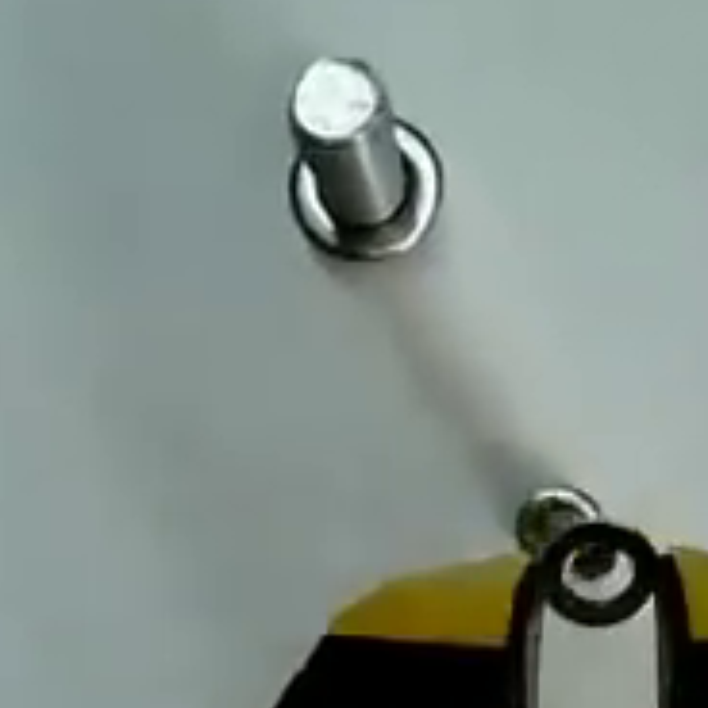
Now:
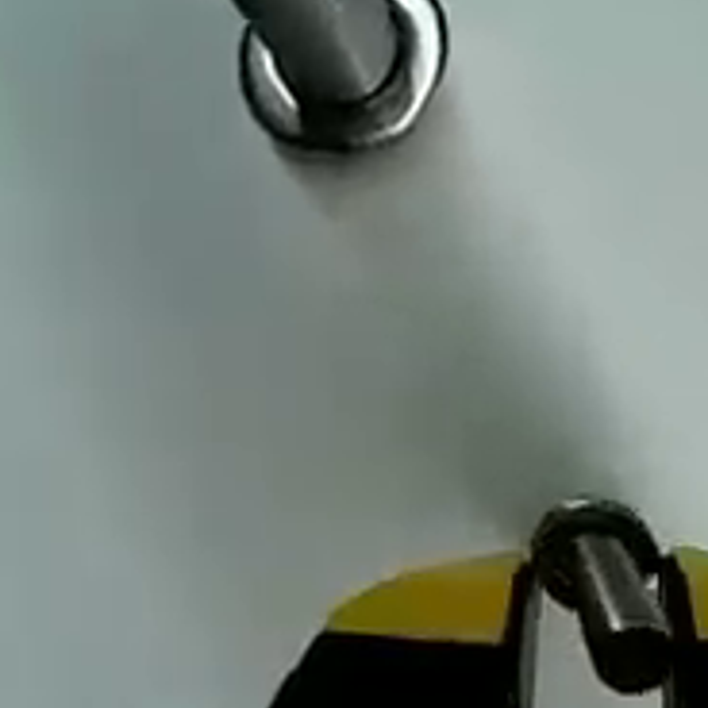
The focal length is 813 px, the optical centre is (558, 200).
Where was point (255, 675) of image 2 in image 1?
[286, 672]
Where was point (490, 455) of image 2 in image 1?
[477, 492]
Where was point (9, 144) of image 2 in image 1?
[82, 241]
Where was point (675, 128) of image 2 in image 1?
[619, 238]
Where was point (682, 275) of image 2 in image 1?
[625, 352]
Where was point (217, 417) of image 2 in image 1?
[260, 462]
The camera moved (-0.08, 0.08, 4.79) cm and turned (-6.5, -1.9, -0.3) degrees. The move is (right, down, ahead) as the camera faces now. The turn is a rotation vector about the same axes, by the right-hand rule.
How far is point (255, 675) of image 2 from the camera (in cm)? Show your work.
Same point in image 1: (286, 672)
Lens distortion: too large to triangulate
Estimated depth ≈ 13.7 cm
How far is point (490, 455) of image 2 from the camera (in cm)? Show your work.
Same point in image 1: (477, 492)
Lens distortion: too large to triangulate
Estimated depth ≈ 15.1 cm
